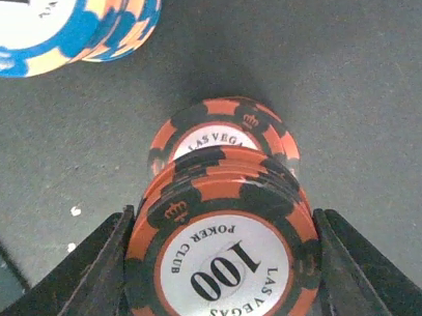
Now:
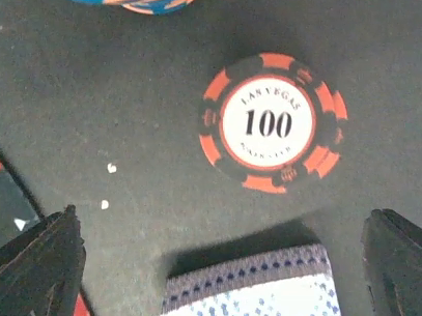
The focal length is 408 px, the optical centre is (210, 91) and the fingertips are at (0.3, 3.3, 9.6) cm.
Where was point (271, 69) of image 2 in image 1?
[216, 116]
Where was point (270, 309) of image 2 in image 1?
out of view
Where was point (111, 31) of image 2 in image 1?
[64, 78]
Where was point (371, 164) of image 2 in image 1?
[332, 186]
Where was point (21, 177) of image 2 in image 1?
out of view
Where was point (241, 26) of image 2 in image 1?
[192, 64]
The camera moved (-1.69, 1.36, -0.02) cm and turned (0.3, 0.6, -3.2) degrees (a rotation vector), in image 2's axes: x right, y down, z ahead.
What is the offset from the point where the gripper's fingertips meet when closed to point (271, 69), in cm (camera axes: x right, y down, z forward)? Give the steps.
Match in image 1: (216, 116)
Lens distortion: small
Corrected for the turn = (216, 116) rotated by (-0.3, -0.6, 3.2) degrees = (210, 118)
Shift in x = 210 - 271 = -61 px
Pixels from centre = 210 - 210 = 0 px
Depth = (focal length * move right - pixels from centre * move ahead) / shift = (408 * (-1.69) - 0 * (-0.02)) / (-61) = (-689.52 - 0) / (-61) = -689.52 / (-61) = 11.3 cm
Right of the camera = (x - centre x) * depth / focal length = (271 - 210) * 11.3 / 408 = 1.7 cm
Down from the camera = (y - centre y) * depth / focal length = (69 - 91) * 11.3 / 408 = -0.6 cm
From the fingertips = (right, down, depth) - fingertips = (1.7, -0.6, 11.3) - (0.3, 3.3, 9.6) = (1.4, -3.9, 1.7) cm
If I closed now, would that point be between the fingertips? no
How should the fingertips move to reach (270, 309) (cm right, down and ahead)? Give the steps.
Match in image 1: out of view, so can't triangulate
Depth by eye ≈ 13.7 cm
Right of the camera = (x - centre x) * depth / focal length = (270 - 210) * 13.7 / 408 = 2.0 cm
Down from the camera = (y - centre y) * depth / focal length = (309 - 91) * 13.7 / 408 = 7.3 cm
From the fingertips = (right, down, depth) - fingertips = (2.0, 7.3, 13.7) - (0.3, 3.3, 9.6) = (1.7, 4.0, 4.1) cm
If I closed now, would that point be between the fingertips? no
